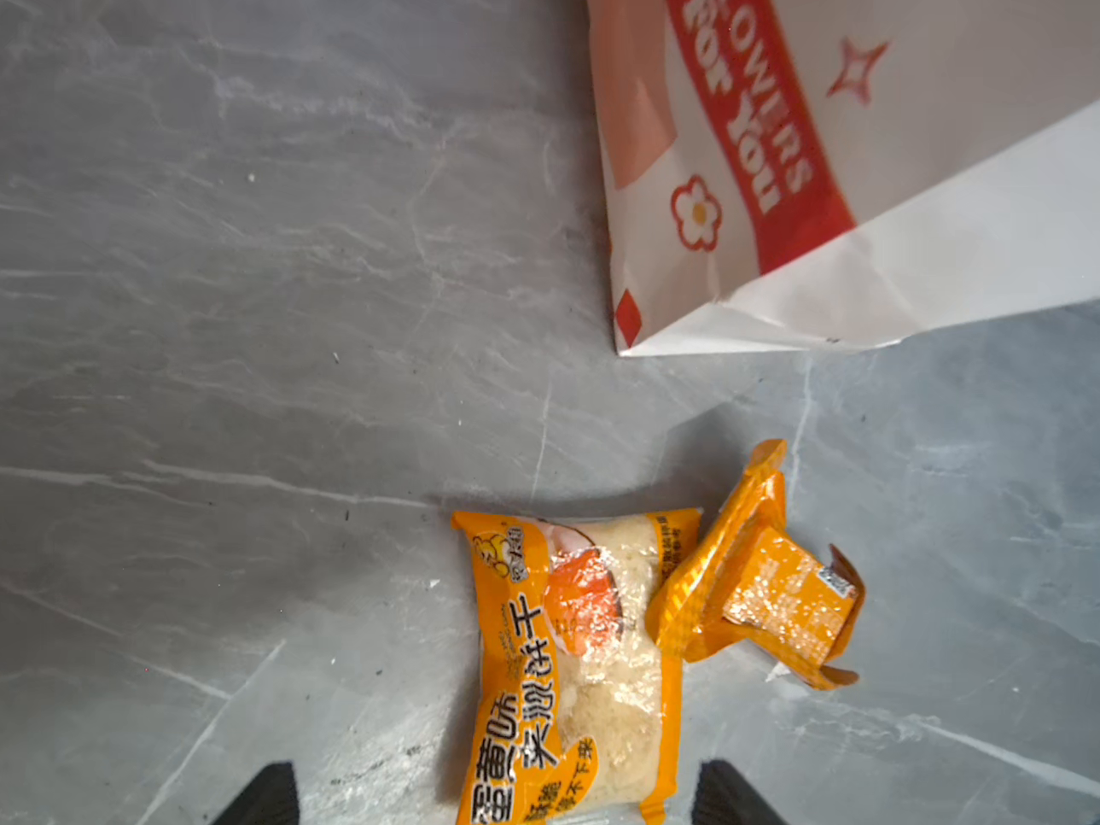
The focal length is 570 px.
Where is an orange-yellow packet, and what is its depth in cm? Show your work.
Pixel: (584, 690)
Opposite edges: (482, 694), (680, 697)
Apparent size = √((680 - 482)² + (697 - 694)²) = 198 px
Physical size ≈ 6.2 cm
Depth = focal length × physical size / apparent size = 570 × 6.2 / 198 = 17.8 cm
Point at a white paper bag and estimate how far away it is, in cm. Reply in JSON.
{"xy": [903, 149], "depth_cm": 8.5}
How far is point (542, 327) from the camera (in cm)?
18.3
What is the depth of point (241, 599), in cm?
16.5
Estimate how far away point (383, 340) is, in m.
0.173
